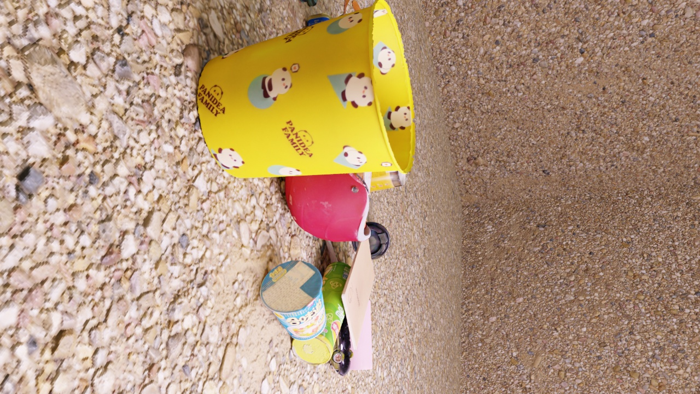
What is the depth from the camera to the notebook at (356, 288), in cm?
101.1
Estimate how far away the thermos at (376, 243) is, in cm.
126.5
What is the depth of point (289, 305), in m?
0.76
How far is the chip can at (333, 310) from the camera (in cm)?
94.1
